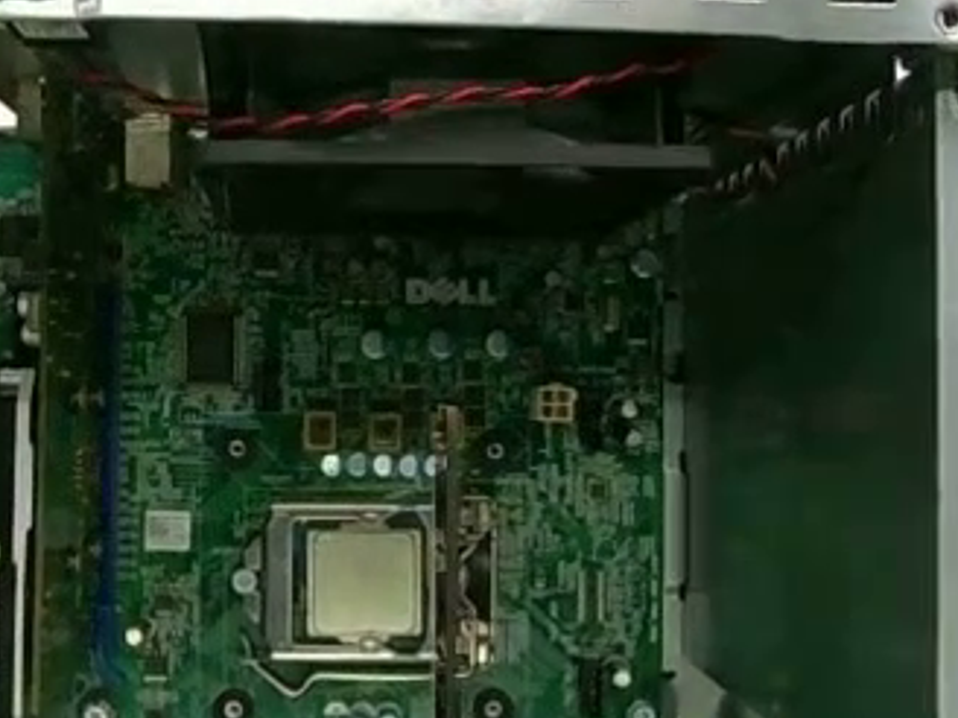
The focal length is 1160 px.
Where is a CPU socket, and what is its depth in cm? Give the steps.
Location: (346, 573)
Endpoints: (347, 506), (347, 661)
Span in pixels = 661 - 506 = 155 px
Physical span ~ 4.4 cm
Depth = focal length * physical span / span in pixels = 1160 * 4.4 / 155 = 32.9 cm
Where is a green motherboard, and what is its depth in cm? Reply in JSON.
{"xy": [132, 453], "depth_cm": 33.6}
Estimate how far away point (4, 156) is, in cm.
33.7
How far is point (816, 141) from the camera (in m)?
0.25
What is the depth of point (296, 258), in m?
0.34
